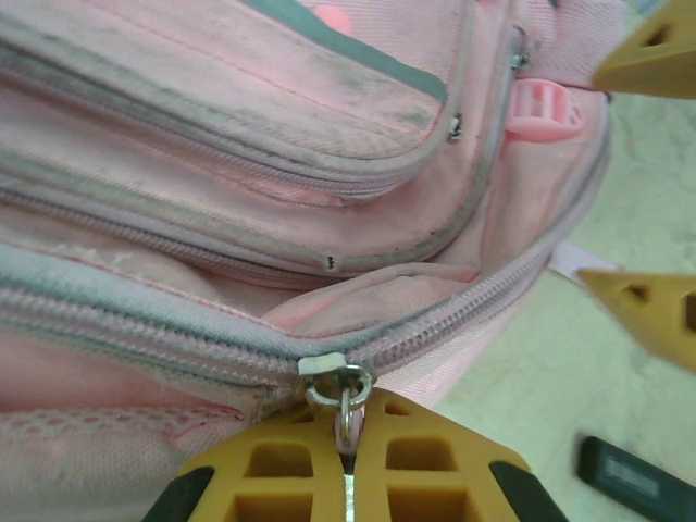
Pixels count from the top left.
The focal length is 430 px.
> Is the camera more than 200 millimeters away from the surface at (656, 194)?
yes
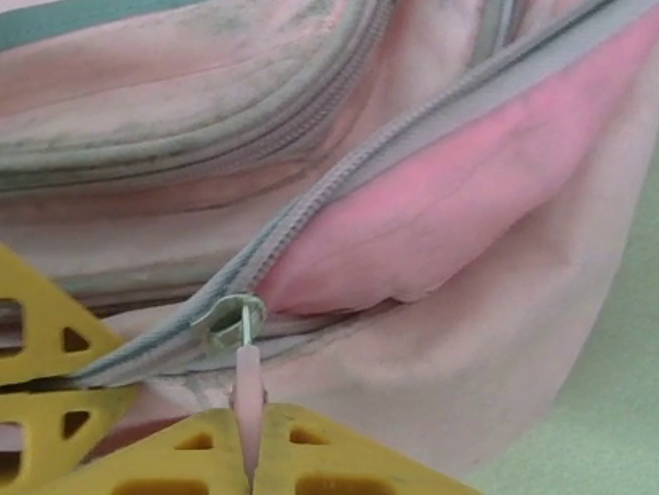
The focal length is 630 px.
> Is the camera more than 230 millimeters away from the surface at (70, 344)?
no
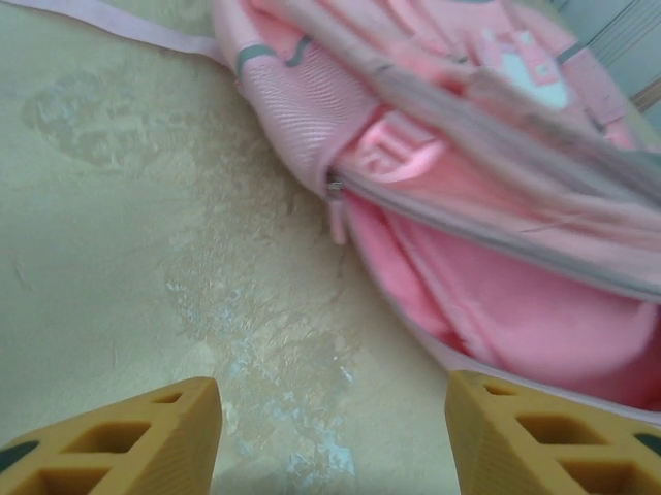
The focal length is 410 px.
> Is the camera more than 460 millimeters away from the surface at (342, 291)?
no
